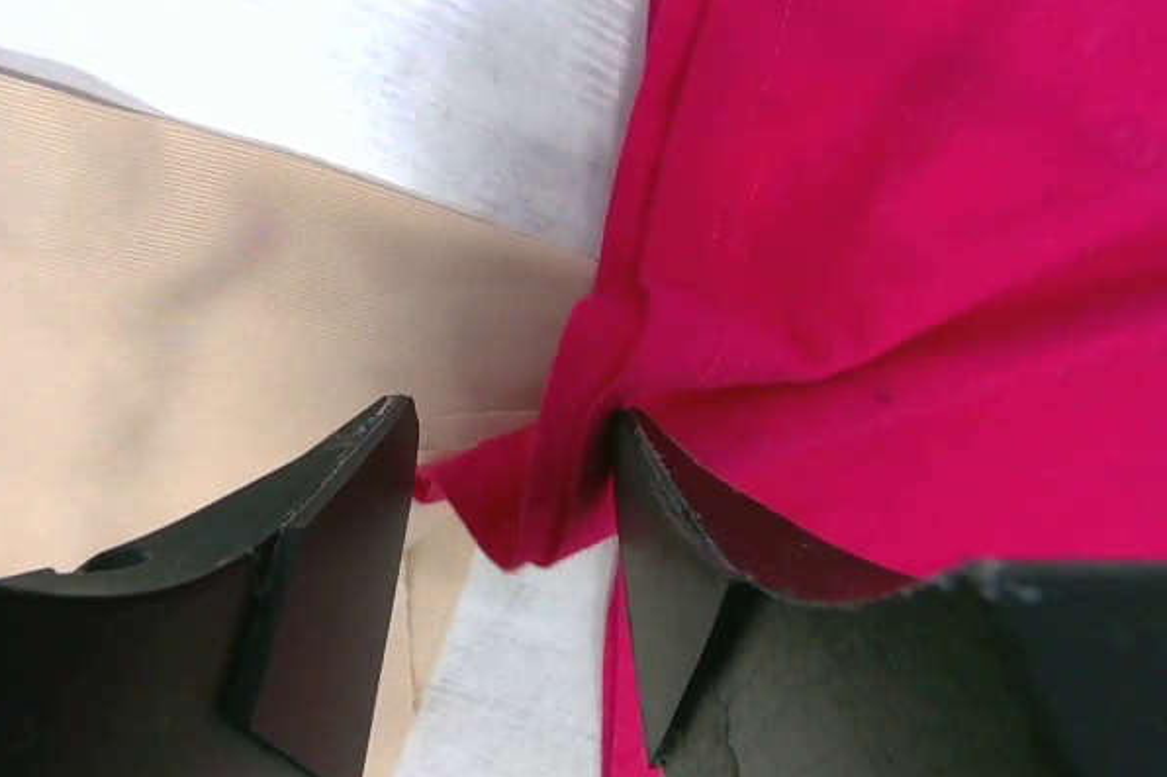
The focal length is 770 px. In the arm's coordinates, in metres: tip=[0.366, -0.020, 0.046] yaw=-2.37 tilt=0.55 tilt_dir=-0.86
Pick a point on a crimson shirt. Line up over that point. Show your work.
Crimson shirt: at (893, 169)
Spot straight below the gripper: (511, 364)
Gap right in the image ≈ 0.079 m
Gap up in the image ≈ 0.046 m
Image right, in the arm's axes = (cos(yaw), sin(yaw)) = (cos(-2.37), sin(-2.37)) = (-0.717, -0.697)
Image up, in the arm's axes = (-sin(yaw), cos(yaw)) = (0.697, -0.717)
Move = gap right · image right + gap up · image up = 0.079 · (-0.717, -0.697) + 0.046 · (0.697, -0.717) = (-0.025, -0.088) m
Target = tip + move = (0.366, -0.020) + (-0.025, -0.088) = (0.341, -0.108) m
Length of the move = √((-0.025)² + (-0.088)²) = 0.091 m
Lined up before moving (within 0.02 m)? 0.091 ≥ 0.02, so no
